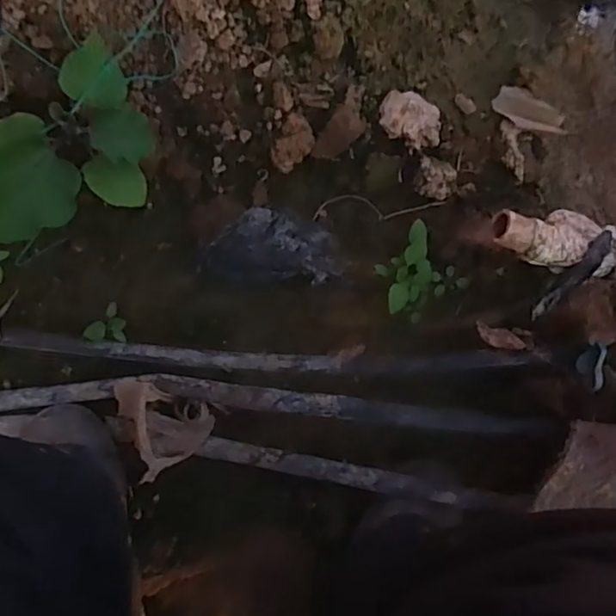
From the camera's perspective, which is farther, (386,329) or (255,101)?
(386,329)

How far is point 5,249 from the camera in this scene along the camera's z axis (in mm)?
522

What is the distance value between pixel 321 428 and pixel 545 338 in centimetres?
23.9

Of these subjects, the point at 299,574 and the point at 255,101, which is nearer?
the point at 255,101

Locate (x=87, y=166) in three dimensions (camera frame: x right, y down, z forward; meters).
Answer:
(-0.185, -0.119, 0.478)

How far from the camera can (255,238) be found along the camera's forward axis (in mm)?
541

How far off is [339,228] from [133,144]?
0.213 meters

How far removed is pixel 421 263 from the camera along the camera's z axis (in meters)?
0.536

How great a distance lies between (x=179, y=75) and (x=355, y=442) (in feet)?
1.276

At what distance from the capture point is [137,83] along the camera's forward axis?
1.681 feet

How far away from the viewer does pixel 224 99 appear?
0.512 metres

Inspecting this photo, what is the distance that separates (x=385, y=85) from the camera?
52.8 centimetres

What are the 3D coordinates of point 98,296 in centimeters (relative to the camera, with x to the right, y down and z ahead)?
(-20.6, -1.1, 55.9)

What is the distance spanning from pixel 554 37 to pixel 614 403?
38.2cm

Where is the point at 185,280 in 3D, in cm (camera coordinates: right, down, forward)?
(-12.0, -2.6, 55.7)

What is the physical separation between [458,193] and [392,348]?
0.538 ft

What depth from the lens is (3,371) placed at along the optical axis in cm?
53.8

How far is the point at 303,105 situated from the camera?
0.511m

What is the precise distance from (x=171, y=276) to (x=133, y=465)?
18.8 centimetres

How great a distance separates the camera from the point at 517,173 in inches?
21.46
